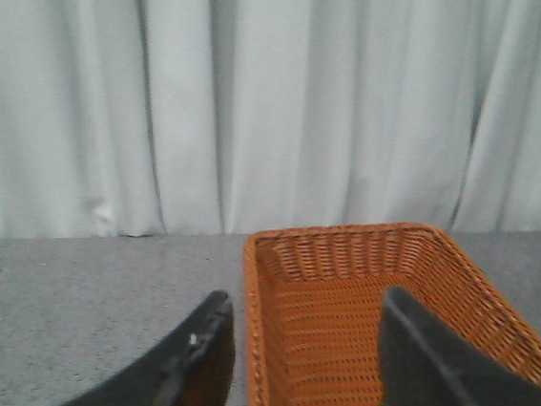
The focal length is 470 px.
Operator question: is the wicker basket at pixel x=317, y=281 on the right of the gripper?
Yes
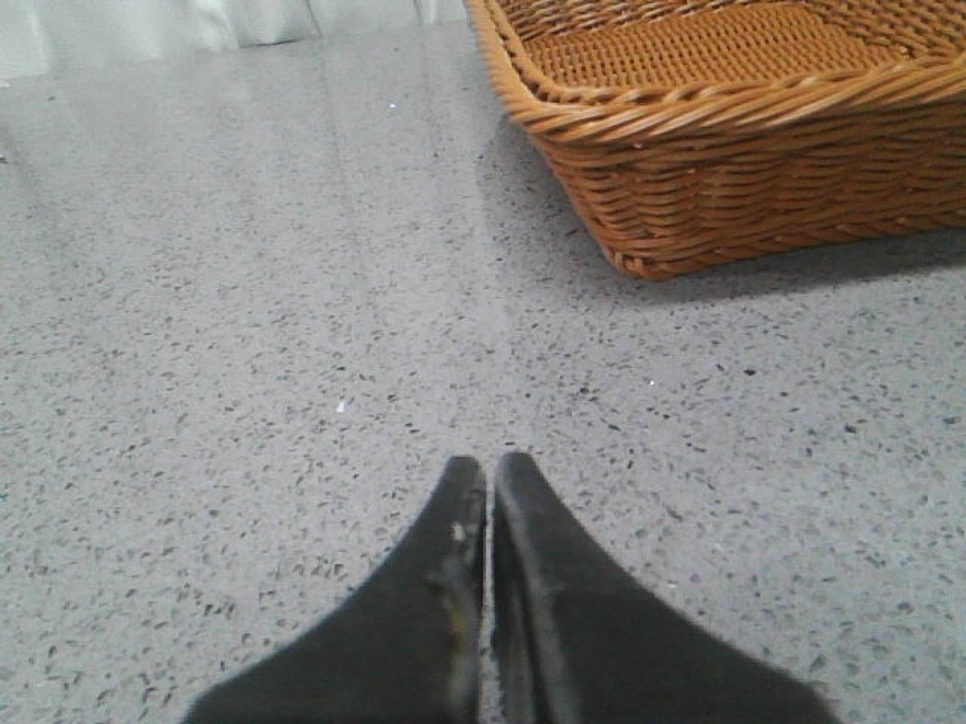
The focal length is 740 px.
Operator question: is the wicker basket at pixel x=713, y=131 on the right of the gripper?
Yes
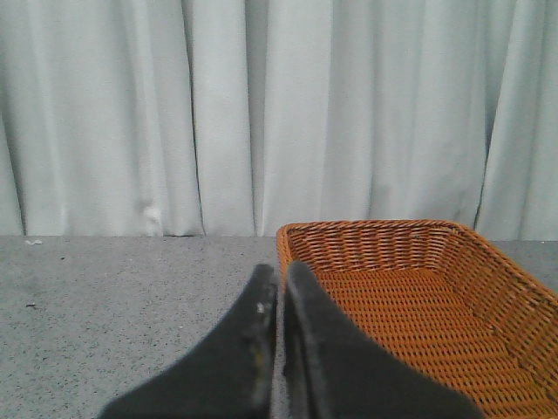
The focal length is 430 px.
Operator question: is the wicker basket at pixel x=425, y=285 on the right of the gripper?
Yes
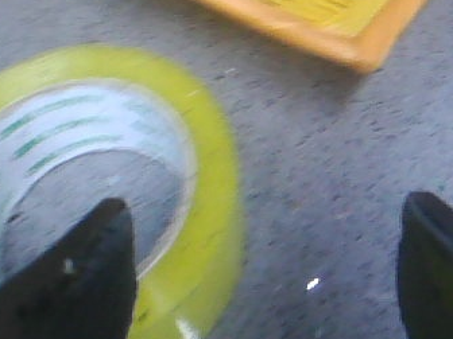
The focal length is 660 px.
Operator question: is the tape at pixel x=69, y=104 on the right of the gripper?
No
